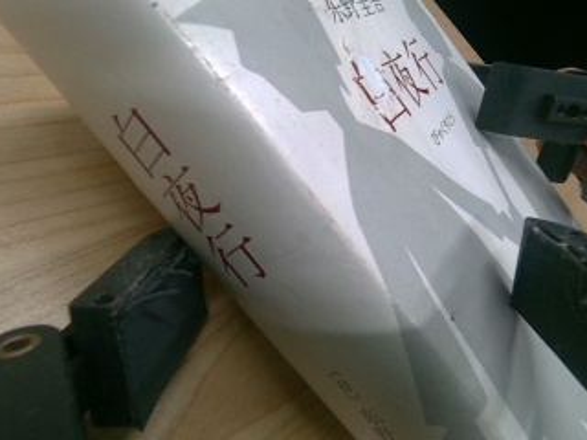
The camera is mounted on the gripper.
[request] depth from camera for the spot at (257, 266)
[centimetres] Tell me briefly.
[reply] The spot at (257, 266) is at a depth of 7.1 centimetres.
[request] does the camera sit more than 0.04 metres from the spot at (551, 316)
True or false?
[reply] true
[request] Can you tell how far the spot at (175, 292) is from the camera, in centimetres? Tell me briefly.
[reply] The spot at (175, 292) is at a depth of 7.5 centimetres.
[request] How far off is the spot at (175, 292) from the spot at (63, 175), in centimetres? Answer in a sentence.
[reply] In the real scene, the spot at (63, 175) and the spot at (175, 292) are separated by 5.2 centimetres, point to point.
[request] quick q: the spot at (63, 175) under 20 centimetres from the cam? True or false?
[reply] true
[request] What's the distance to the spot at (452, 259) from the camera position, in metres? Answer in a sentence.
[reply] From the viewpoint of this photo, the spot at (452, 259) is 0.084 metres away.
